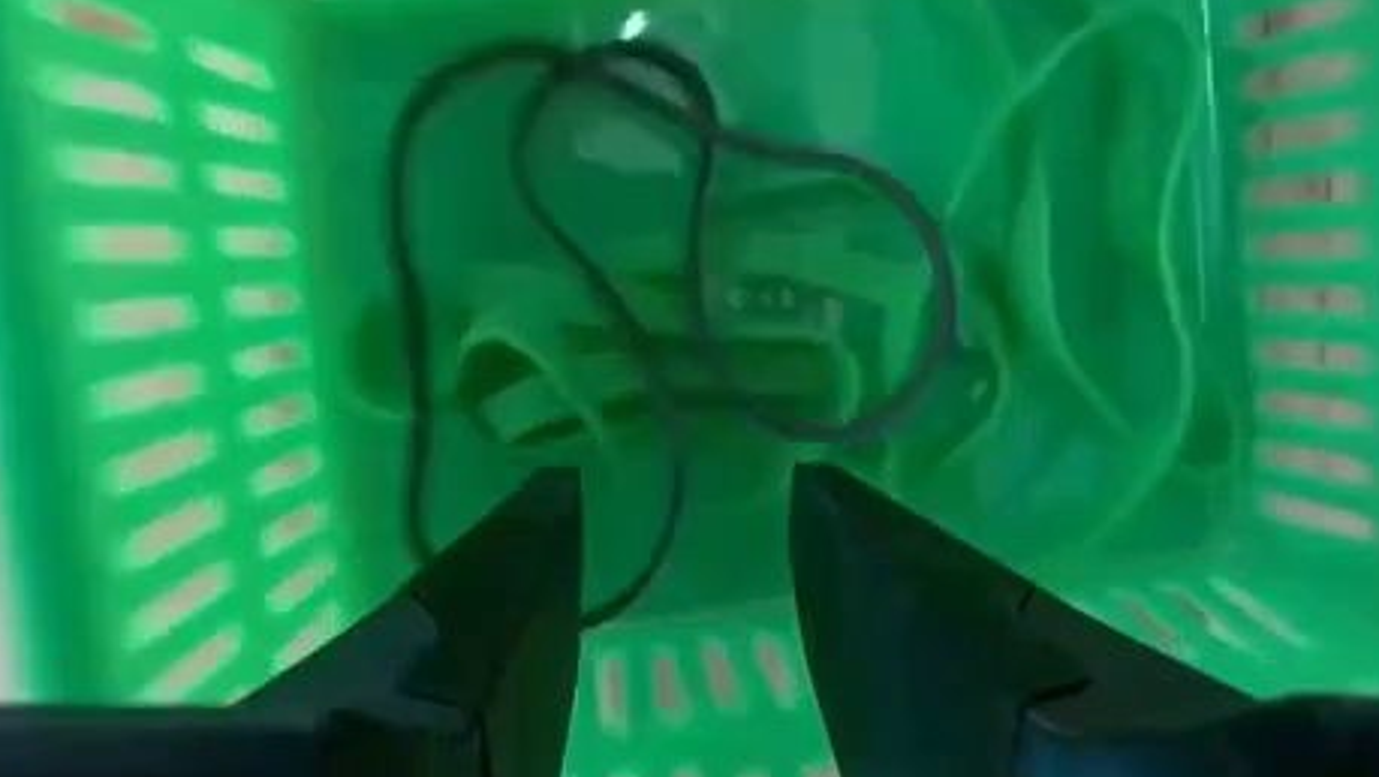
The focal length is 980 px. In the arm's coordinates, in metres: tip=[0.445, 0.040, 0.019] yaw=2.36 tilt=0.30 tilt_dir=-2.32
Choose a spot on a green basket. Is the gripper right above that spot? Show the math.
Green basket: pixel (1260, 468)
Spot straight below the gripper: (686, 476)
Offset right in the picture ≈ 0.078 m
Offset up in the picture ≈ 0.000 m
Picture right, in the arm's axes = (cos(yaw), sin(yaw)) = (cos(2.36), sin(2.36)) = (-0.710, 0.704)
Picture up, in the arm's axes = (-sin(yaw), cos(yaw)) = (-0.704, -0.710)
Move = offset right · picture right + offset up · picture up = 0.078 · (-0.710, 0.704) + 0.000 · (-0.704, -0.710) = (-0.055, 0.055) m
New position = tip + move = (0.445, 0.040) + (-0.055, 0.055) = (0.390, 0.095) m
Distance to move = √((-0.055)² + 0.055²) = 0.078 m
Lined up (within 0.02 m)? 0.078 ≥ 0.02, so no
